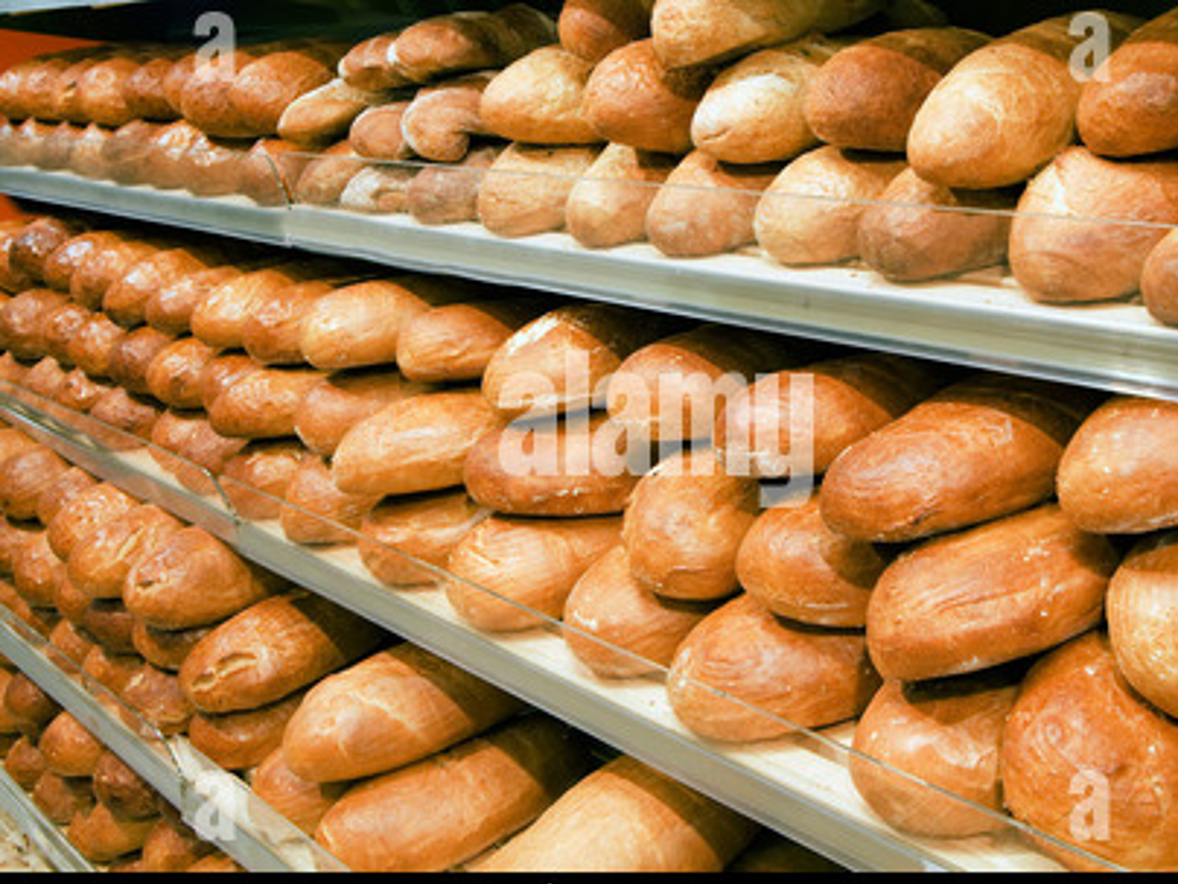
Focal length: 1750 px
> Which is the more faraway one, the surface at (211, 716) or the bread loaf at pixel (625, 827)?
surface at (211, 716)
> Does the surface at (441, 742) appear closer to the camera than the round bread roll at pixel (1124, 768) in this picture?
No
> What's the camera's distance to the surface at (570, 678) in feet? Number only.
4
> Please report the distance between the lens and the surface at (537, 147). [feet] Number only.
5
